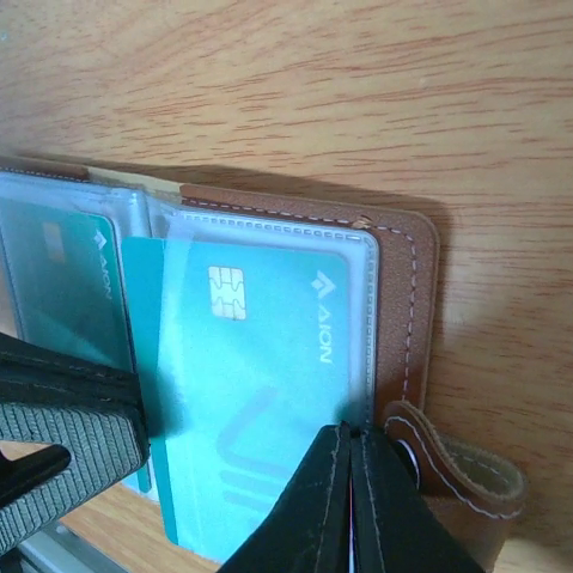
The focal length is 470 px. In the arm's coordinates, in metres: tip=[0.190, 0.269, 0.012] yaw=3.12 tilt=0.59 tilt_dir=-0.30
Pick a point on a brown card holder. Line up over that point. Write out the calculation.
Brown card holder: at (473, 489)
Where the gripper would land: (367, 435)
Error right in the image ≈ 0.026 m
Error up in the image ≈ 0.005 m (as if seen from straight overhead; perspective puts the point's pixel below the landing spot)
Image right, in the arm's axes = (cos(yaw), sin(yaw)) = (cos(3.12), sin(3.12)) = (-1.000, 0.022)
Image up, in the arm's axes = (-sin(yaw), cos(yaw)) = (-0.022, -1.000)
Move = error right × image right + error up × image up = 0.026 × (-1.000, 0.022) + 0.005 × (-0.022, -1.000) = (-0.026, -0.004) m
Target = tip + move = (0.190, 0.269) + (-0.026, -0.004) = (0.164, 0.265) m
Length of the move = √((-0.026)² + (-0.004)²) = 0.026 m
Lined up already (within 0.02 m)? 0.026 ≥ 0.02, so no
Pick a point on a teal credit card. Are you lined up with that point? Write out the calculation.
Teal credit card: at (241, 325)
Where the gripper would land: (367, 435)
Error right in the image ≈ -0.024 m
Error up in the image ≈ 0.023 m
Image right, in the arm's axes = (cos(yaw), sin(yaw)) = (cos(3.12), sin(3.12)) = (-1.000, 0.022)
Image up, in the arm's axes = (-sin(yaw), cos(yaw)) = (-0.022, -1.000)
Move = error right × image right + error up × image up = -0.024 × (-1.000, 0.022) + 0.023 × (-0.022, -1.000) = (0.023, -0.024) m
Target = tip + move = (0.190, 0.269) + (0.023, -0.024) = (0.213, 0.245) m
Length of the move = √(0.023² + (-0.024)²) = 0.033 m
Lined up (within 0.02 m)? 0.033 ≥ 0.02, so no
